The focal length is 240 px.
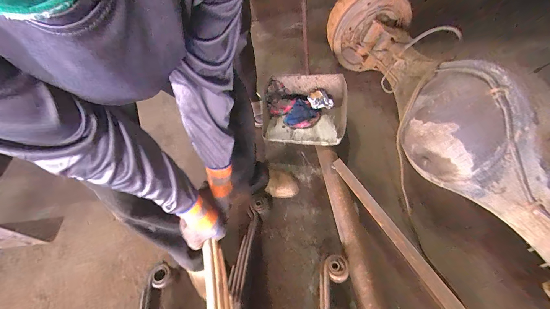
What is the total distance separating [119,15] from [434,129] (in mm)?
738

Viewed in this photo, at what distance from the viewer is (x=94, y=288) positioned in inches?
32.64

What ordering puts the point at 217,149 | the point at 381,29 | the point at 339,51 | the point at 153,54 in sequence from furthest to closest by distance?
the point at 339,51, the point at 381,29, the point at 217,149, the point at 153,54

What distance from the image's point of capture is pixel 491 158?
630 mm

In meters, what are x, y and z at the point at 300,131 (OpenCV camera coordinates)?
(0.103, -0.094, 0.987)

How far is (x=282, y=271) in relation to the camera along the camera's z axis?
0.78 metres

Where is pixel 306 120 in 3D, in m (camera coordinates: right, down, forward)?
(0.130, -0.143, 1.017)

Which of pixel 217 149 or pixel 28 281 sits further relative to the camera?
pixel 28 281

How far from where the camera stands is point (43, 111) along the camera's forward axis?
0.22m

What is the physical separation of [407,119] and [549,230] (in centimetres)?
40.2

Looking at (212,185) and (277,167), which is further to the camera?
(277,167)

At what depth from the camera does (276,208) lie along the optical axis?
90.0 centimetres

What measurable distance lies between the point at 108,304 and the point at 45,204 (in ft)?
2.08

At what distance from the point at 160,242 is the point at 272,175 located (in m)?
0.44

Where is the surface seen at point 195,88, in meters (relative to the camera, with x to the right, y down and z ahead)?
(-0.125, -0.104, 0.385)

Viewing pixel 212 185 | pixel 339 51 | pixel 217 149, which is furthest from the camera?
pixel 339 51

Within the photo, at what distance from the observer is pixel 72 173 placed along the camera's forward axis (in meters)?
0.29

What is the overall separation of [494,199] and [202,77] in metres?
0.78

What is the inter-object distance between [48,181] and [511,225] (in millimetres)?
1714

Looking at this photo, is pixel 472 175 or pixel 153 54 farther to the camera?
pixel 472 175

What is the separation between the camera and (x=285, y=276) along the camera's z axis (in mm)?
768

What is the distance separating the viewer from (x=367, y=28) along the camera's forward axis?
102.2 centimetres

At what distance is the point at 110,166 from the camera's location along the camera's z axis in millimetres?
306
